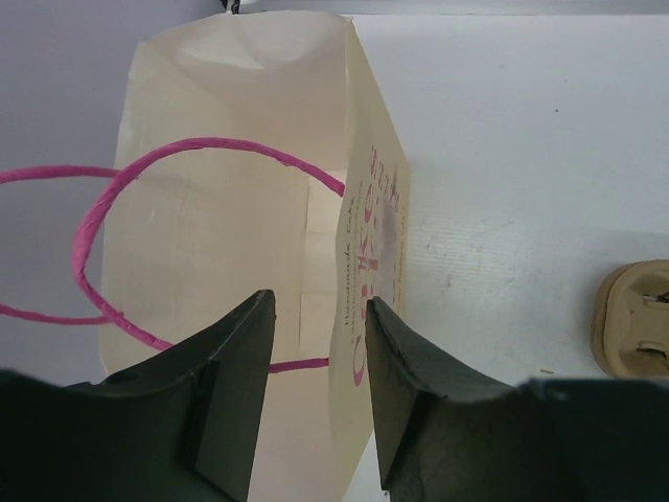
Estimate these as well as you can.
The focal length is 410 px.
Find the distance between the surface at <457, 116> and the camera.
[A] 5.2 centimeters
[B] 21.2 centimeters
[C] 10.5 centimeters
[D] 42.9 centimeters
[D]
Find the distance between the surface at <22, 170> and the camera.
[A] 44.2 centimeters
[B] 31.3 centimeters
[B]
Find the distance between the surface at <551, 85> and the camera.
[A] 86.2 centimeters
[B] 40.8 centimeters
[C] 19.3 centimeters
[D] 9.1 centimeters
[B]
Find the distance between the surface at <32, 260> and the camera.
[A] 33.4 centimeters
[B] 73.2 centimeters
[A]
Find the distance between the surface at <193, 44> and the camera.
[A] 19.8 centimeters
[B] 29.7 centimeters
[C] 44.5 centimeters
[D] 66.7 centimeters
[A]
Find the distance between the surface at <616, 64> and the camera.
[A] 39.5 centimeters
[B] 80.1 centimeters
[A]
